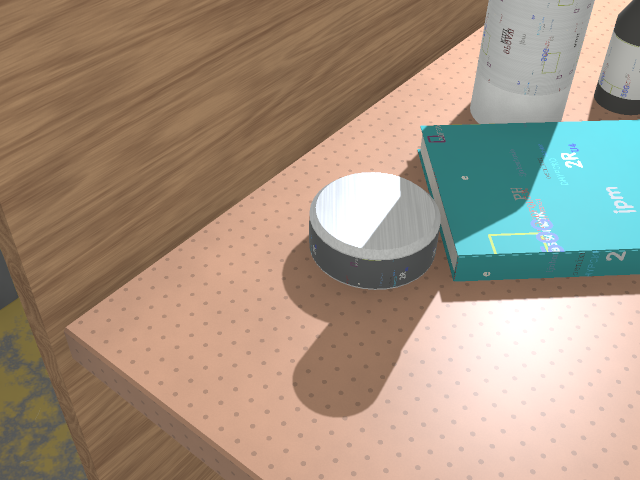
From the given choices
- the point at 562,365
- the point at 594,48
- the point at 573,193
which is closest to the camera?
the point at 562,365

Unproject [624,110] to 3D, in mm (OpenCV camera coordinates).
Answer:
(255, -109, 632)

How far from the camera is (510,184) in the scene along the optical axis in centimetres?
52.7

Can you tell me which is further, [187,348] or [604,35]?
[604,35]

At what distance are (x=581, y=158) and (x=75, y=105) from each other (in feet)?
1.168

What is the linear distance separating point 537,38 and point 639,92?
0.421ft

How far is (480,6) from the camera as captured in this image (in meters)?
0.723

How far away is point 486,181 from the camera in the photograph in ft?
1.734

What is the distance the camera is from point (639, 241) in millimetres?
485

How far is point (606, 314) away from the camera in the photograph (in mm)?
469

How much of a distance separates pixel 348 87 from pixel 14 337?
3.478ft

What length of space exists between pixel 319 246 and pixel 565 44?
0.805 ft

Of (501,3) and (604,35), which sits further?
(604,35)

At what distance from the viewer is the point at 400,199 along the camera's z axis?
1.620 ft

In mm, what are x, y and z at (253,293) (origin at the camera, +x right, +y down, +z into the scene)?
(-42, 34, 478)

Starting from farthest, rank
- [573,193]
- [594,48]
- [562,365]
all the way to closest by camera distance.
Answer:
[594,48] → [573,193] → [562,365]

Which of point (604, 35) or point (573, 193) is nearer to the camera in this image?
point (573, 193)

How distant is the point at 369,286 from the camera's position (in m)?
0.475

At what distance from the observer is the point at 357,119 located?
62.4 centimetres

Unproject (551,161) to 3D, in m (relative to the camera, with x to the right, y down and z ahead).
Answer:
(0.168, -0.057, 0.547)

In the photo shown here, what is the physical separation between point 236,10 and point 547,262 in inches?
9.82

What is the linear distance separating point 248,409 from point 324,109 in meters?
0.259

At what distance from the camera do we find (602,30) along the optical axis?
2.442 feet
